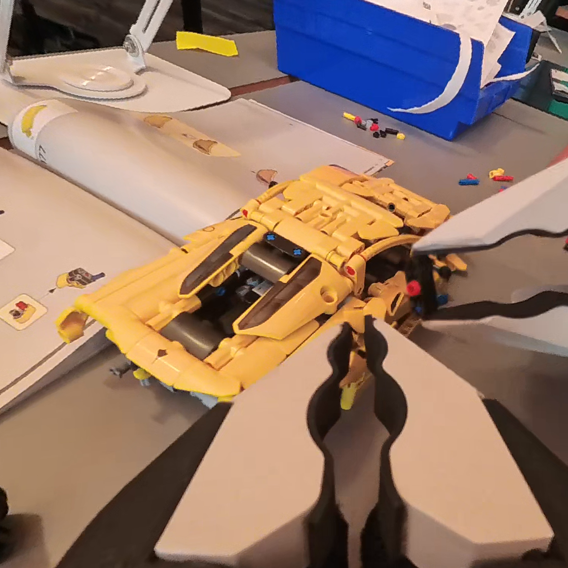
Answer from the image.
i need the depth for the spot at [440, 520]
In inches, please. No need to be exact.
2
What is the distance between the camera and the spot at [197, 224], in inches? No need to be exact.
11
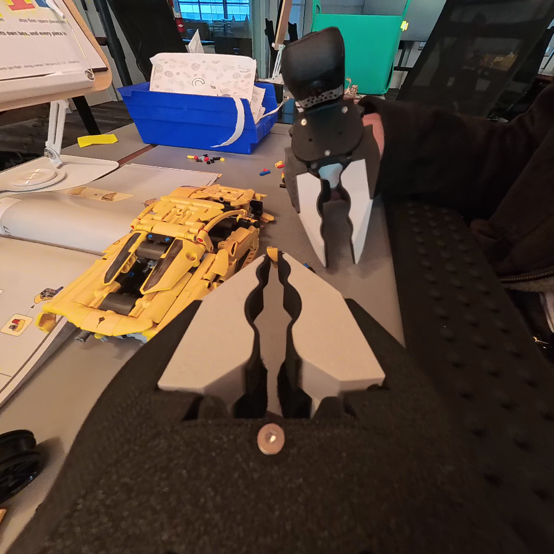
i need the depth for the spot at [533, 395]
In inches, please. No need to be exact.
6
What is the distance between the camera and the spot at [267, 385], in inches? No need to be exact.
7
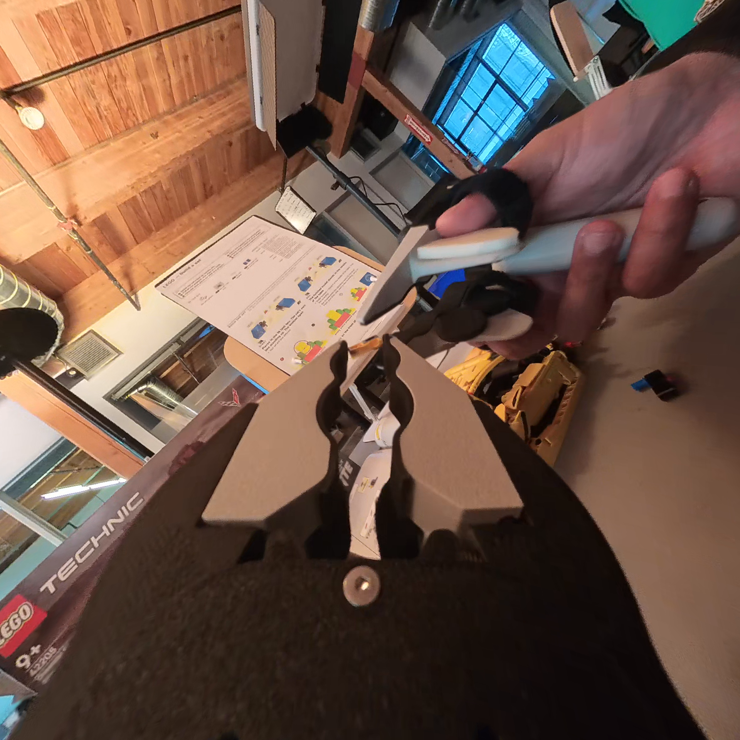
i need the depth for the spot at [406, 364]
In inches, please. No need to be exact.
4
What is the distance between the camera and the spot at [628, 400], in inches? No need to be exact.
8
